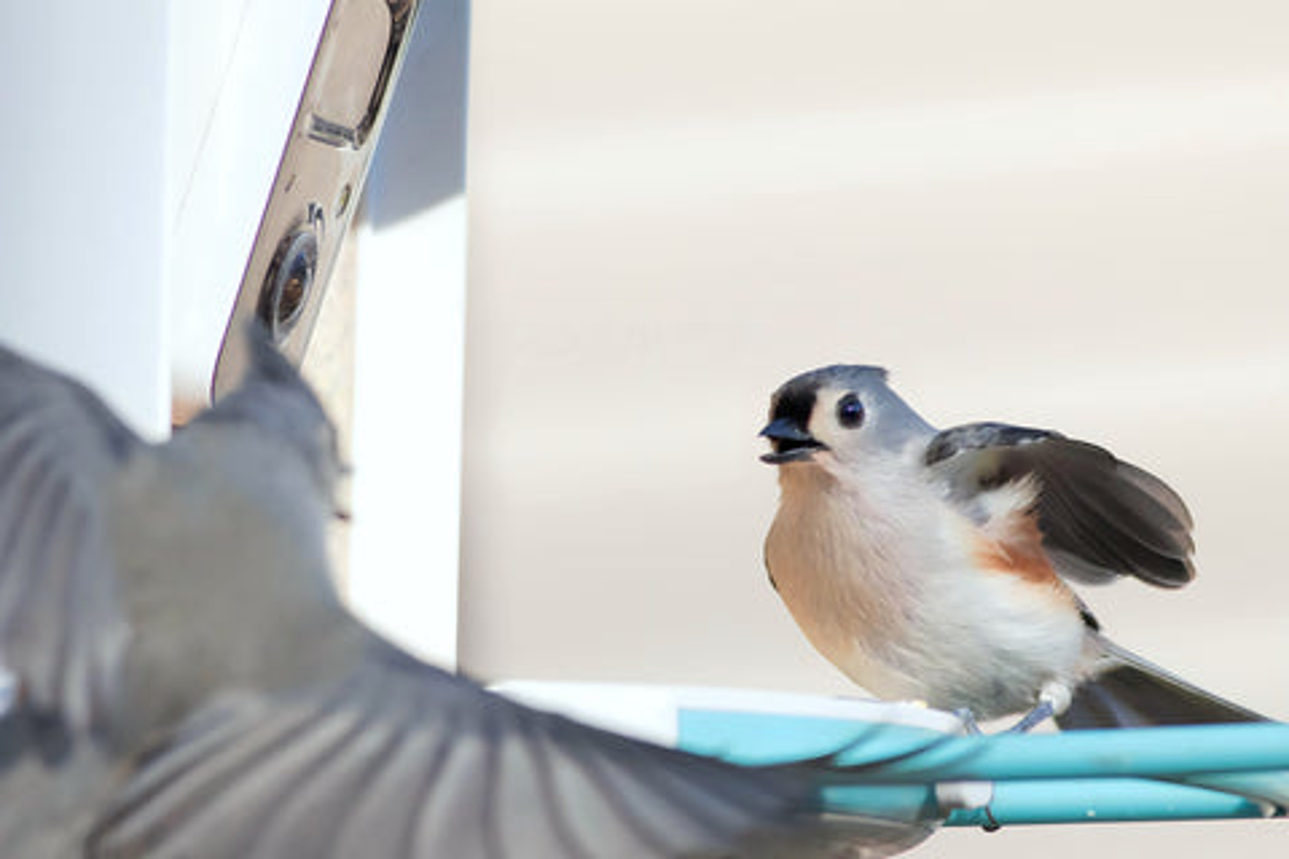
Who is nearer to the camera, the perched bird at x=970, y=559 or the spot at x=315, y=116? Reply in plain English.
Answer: Looking at the perched bird at x=970, y=559 and the spot at x=315, y=116, the camera sits closer to the spot at x=315, y=116.
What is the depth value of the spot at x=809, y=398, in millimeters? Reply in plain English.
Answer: The spot at x=809, y=398 is at a depth of 687 millimeters.
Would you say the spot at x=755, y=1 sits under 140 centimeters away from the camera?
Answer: Yes.
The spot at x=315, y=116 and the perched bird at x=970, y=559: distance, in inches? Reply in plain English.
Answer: The straight-line distance between the spot at x=315, y=116 and the perched bird at x=970, y=559 is 8.0 inches.
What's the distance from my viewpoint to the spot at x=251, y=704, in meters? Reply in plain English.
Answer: From where the picture was taken, the spot at x=251, y=704 is about 0.412 meters away.
